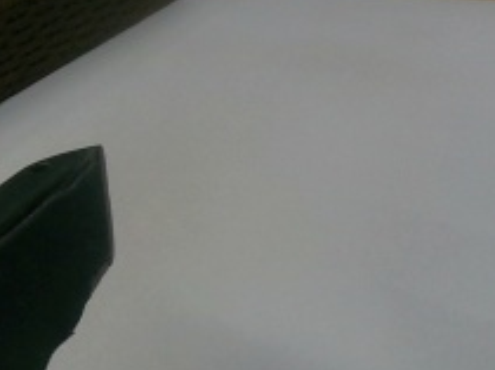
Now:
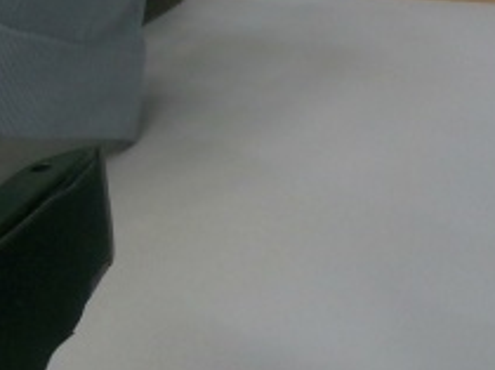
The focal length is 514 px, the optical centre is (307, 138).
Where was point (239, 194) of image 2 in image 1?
[237, 191]
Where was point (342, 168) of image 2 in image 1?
[342, 166]
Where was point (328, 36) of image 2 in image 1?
[327, 33]
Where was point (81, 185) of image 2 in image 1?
on the gripper
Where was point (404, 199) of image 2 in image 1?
[403, 197]
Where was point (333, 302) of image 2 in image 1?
[332, 301]
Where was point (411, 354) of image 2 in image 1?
[411, 353]
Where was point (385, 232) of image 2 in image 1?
[384, 230]
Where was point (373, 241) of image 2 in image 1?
[373, 239]
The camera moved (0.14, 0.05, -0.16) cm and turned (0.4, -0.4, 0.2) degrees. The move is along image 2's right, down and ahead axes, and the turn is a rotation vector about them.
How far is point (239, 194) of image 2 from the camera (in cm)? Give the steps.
Match in image 1: (237, 191)
Lens distortion: small
With the camera's turn undone = (237, 191) rotated by (-0.4, 0.4, -0.2) degrees = (241, 195)
Parallax in x = 241 - 239 = 2 px, too small to triangulate
Estimated depth ≈ 28.2 cm
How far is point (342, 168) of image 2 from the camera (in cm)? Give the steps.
Match in image 1: (342, 166)
Lens distortion: small
With the camera's turn undone = (342, 166) rotated by (-0.4, 0.4, -0.2) degrees = (346, 169)
Parallax in x = 346 - 342 = 4 px, too small to triangulate
Estimated depth ≈ 28.9 cm
